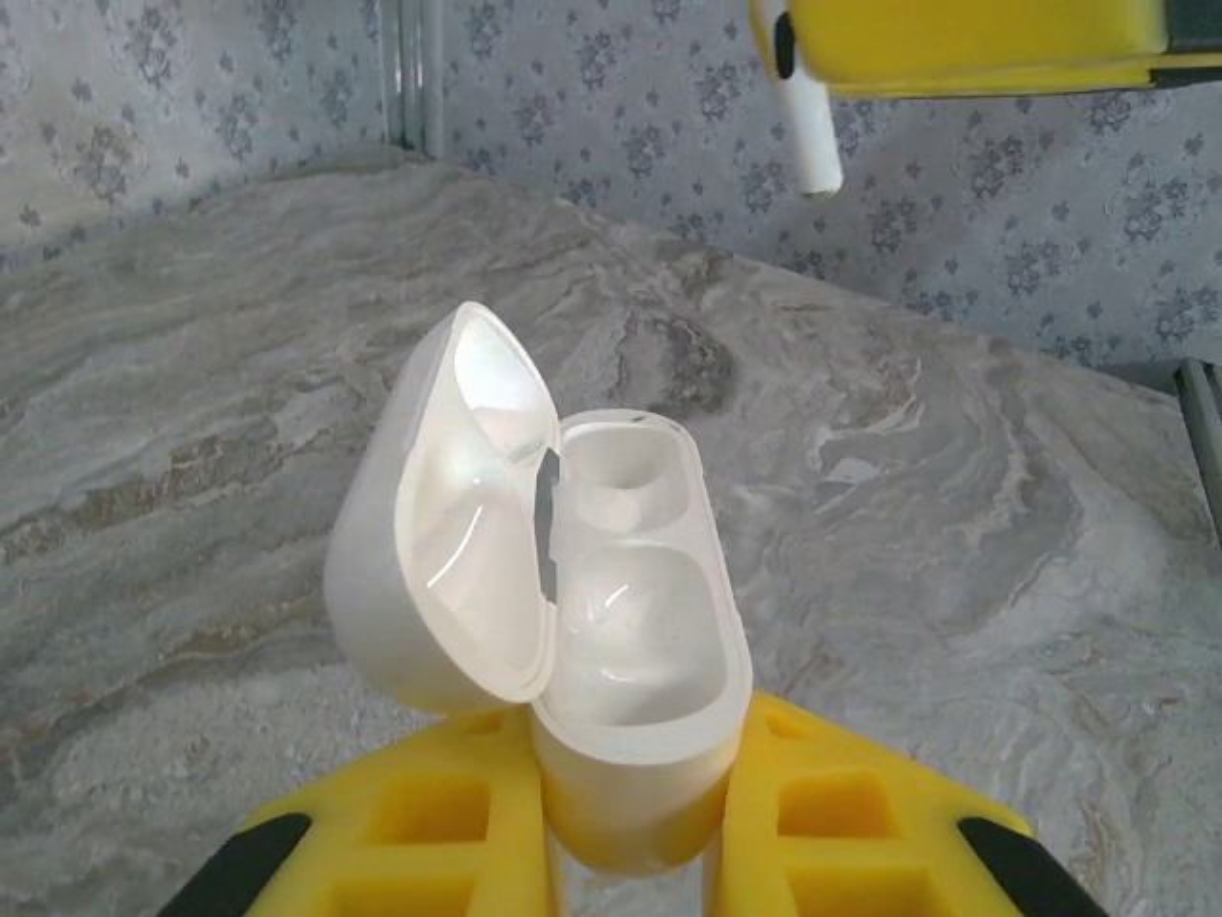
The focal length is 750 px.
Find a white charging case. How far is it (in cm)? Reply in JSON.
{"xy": [524, 558], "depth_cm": 7.6}
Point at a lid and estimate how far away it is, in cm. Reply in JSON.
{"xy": [440, 444], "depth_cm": 7.4}
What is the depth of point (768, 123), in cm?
62.8
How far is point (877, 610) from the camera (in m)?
0.341
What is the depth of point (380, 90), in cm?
72.1
